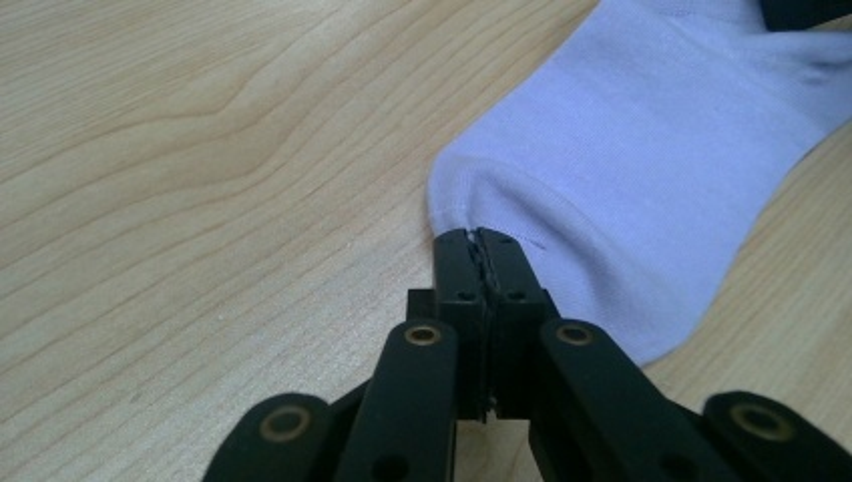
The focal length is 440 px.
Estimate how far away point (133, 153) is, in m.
0.123
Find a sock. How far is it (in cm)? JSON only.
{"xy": [621, 165], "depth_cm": 13.3}
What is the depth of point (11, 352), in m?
0.100
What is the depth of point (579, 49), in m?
0.138
